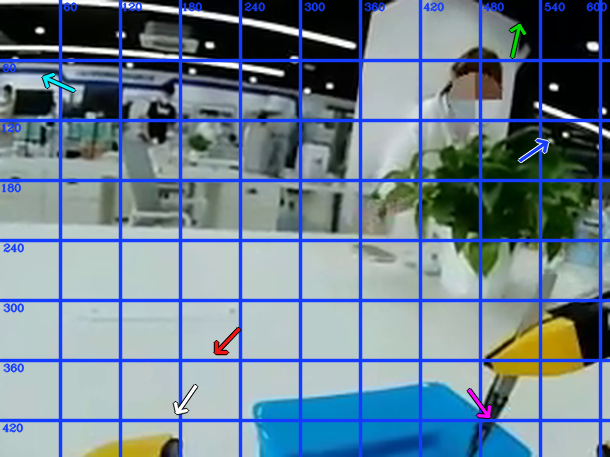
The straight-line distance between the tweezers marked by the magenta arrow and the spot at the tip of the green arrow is 369 centimetres.
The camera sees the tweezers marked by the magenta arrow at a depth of 21 centimetres.
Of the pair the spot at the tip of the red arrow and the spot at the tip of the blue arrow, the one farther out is the spot at the tip of the blue arrow.
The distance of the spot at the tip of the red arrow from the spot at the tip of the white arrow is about 13 centimetres.
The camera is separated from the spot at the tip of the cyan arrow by 456 centimetres.
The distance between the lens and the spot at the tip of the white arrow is 36 centimetres.
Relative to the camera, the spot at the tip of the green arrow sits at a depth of 300 centimetres.
